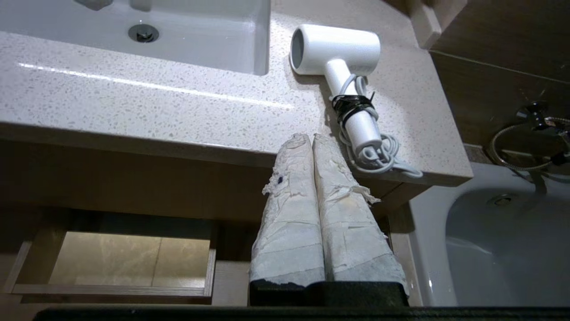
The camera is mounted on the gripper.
Input: So how far away from us is the hair dryer in this picture?
Output: The hair dryer sits about 40.1 centimeters away.
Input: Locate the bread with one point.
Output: I can't spot any bread.
Input: Where in the image can you see the tabletop?
Output: (134, 106)
Input: the depth at pixel (337, 96)?
Output: Close to 36.2 centimeters.
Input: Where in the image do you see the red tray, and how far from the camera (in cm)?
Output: The camera can't see the red tray from here.
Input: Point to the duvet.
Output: I can't tell, because I don't see any duvet.
